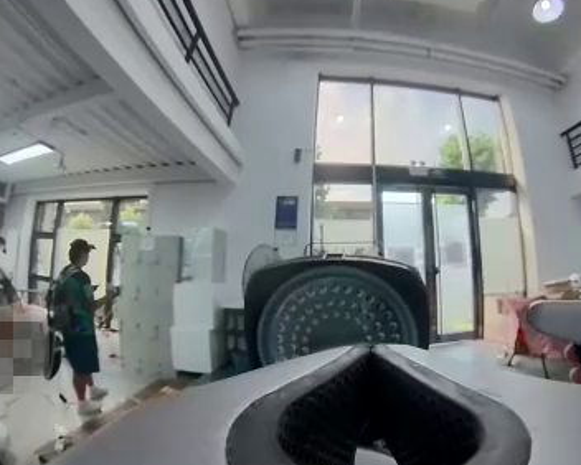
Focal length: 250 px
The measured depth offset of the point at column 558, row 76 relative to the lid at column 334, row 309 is 2.13 m.
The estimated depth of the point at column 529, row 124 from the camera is 2.94 m.
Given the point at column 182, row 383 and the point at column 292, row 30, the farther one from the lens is the point at column 292, row 30.
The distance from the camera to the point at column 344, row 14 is 3.56 m.
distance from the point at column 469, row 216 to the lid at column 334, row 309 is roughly 3.96 m
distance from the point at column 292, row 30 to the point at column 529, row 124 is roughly 4.44 m
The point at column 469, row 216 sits 3.22 m from the camera.
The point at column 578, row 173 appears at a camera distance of 2.41 m.
